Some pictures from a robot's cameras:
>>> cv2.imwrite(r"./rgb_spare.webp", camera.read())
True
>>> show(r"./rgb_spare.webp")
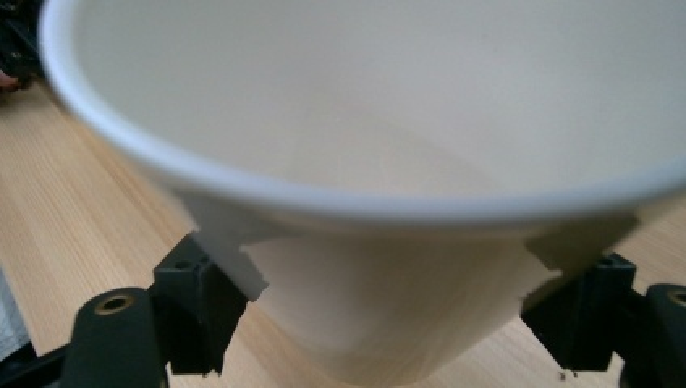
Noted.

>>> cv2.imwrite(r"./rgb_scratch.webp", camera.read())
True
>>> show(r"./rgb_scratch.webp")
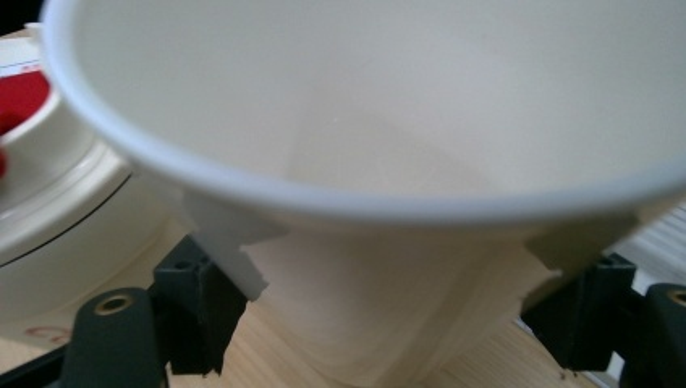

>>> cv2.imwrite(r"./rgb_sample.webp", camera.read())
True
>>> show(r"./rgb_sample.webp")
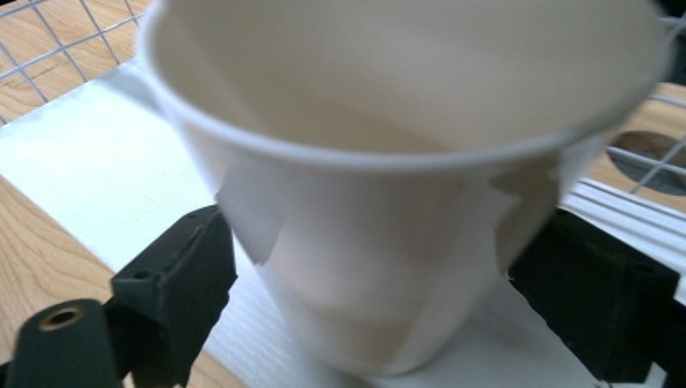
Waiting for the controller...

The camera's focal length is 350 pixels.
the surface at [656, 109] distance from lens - 22.1 centimeters.
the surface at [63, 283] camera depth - 15.7 centimeters.
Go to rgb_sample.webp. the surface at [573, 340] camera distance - 7.2 centimeters.
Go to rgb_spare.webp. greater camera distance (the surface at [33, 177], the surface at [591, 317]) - The surface at [33, 177].
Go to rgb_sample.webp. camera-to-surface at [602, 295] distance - 6.5 centimeters.
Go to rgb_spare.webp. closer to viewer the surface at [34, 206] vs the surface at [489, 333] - The surface at [489, 333].
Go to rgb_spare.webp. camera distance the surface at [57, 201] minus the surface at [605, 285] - 18.8 centimeters.
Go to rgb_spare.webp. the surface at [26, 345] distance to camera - 19.3 centimeters.
